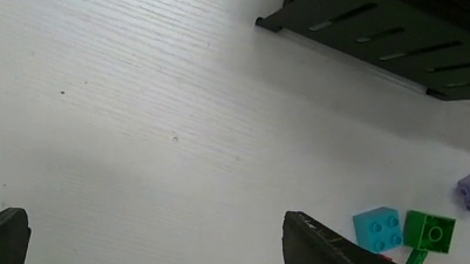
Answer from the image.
Moving sideways at a steady speed, the black bin at (450, 14) would exit the picture slowest by heading which way, right or left? left
Would a sideways shift to the camera's right take the gripper away from or toward the green brick at (429, 234)? toward
